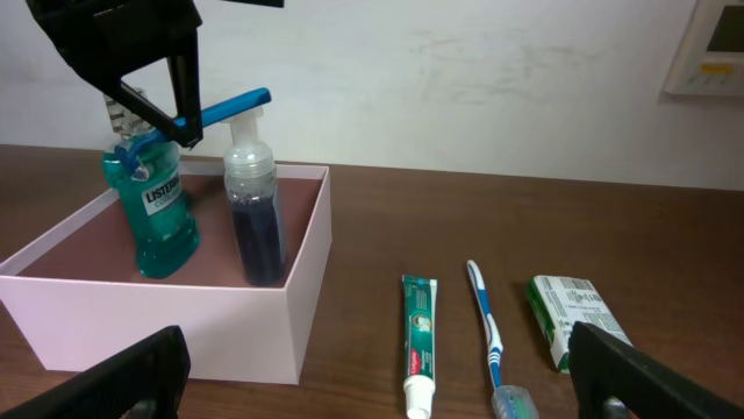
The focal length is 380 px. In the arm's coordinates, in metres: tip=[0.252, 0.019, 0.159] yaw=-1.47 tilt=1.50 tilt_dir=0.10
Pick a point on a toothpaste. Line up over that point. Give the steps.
Toothpaste: at (420, 289)
Spot straight below the gripper: below the image
Gap right in the image ≈ 0.050 m
Gap up in the image ≈ 0.205 m
Image right, in the arm's axes = (cos(yaw), sin(yaw)) = (cos(-1.47), sin(-1.47)) = (0.101, -0.995)
Image up, in the arm's axes = (-sin(yaw), cos(yaw)) = (0.995, 0.101)
Move = gap right × image right + gap up × image up = 0.050 × (0.101, -0.995) + 0.205 × (0.995, 0.101) = (0.209, -0.029) m
Target = tip + move = (0.252, 0.019) + (0.209, -0.029) = (0.461, -0.010) m
Length of the move = √(0.209² + (-0.029)²) = 0.211 m
Lined up before moving (within 0.02 m)? 0.211 ≥ 0.02, so no
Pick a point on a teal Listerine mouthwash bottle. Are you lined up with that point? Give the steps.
Teal Listerine mouthwash bottle: at (148, 185)
Spot straight below the gripper: below the image
Gap right in the image ≈ -0.194 m
Gap up in the image ≈ 0.232 m
Image right, in the arm's axes = (cos(yaw), sin(yaw)) = (cos(-1.47), sin(-1.47)) = (0.101, -0.995)
Image up, in the arm's axes = (-sin(yaw), cos(yaw)) = (0.995, 0.101)
Move = gap right × image right + gap up × image up = -0.194 × (0.101, -0.995) + 0.232 × (0.995, 0.101) = (0.211, 0.216) m
Target = tip + move = (0.252, 0.019) + (0.211, 0.216) = (0.463, 0.235) m
Length of the move = √(0.211² + 0.216²) = 0.302 m
Lined up (within 0.02 m)? 0.302 ≥ 0.02, so no
